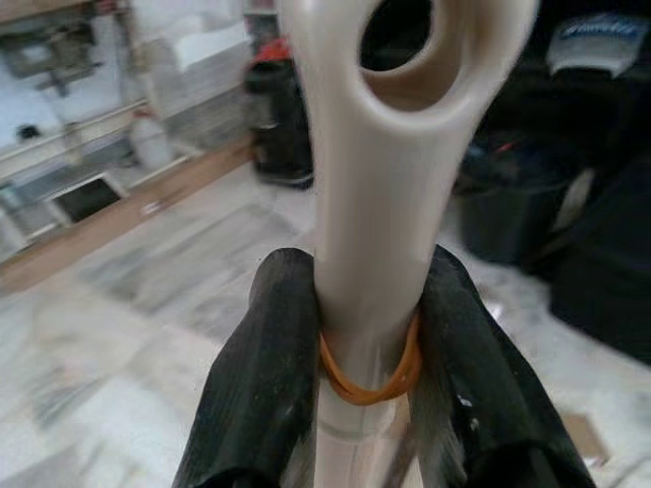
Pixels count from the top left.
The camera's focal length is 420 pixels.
### how far behind point (x=613, y=58), depth-wise, is point (x=515, y=286) in centimeters? Tell me briefly.
Point (x=515, y=286) is farther by 17.1 cm.

### how far behind point (x=334, y=301), depth-wise, is point (x=593, y=293) in centimeters? Tell me briefly.
Point (x=593, y=293) is farther by 80.2 cm.

### depth from camera for point (x=141, y=350)
Give it in centimeters. Tell me briefly.
That's 105.8 cm.

### Distance of point (x=628, y=26) from the lens in centimeters? Tell me briefly.
The depth is 92.1 cm.

